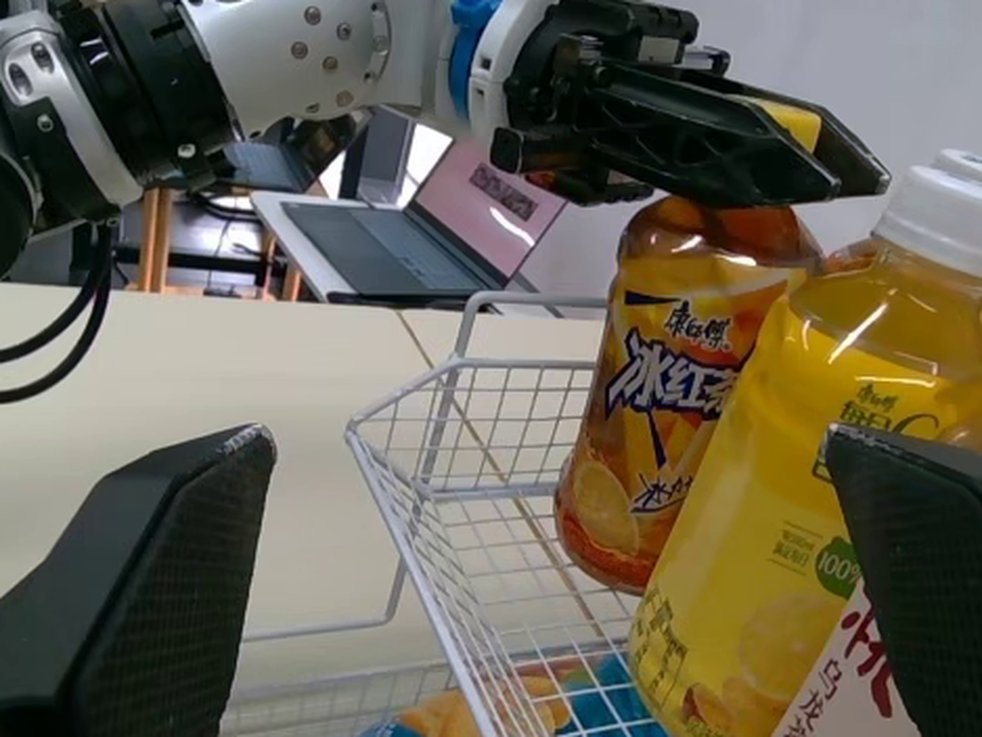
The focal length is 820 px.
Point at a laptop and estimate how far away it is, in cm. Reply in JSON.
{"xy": [396, 250], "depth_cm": 121.8}
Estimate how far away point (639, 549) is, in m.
0.28
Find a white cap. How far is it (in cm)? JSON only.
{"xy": [964, 225], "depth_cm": 17.9}
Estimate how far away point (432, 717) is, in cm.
32.0
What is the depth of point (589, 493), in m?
0.28
